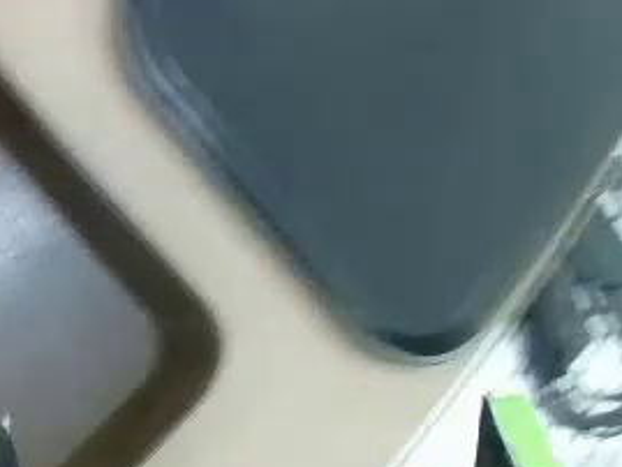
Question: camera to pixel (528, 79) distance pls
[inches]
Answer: Roughly 19.2 in.

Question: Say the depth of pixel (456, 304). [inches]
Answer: Roughly 17.7 in.

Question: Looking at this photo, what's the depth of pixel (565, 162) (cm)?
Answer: Roughly 49.7 cm.

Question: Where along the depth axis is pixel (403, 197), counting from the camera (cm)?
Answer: Roughly 43.7 cm.

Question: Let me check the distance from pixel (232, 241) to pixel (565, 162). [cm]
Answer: Roughly 22.5 cm.

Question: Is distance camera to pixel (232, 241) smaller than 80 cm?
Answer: Yes.

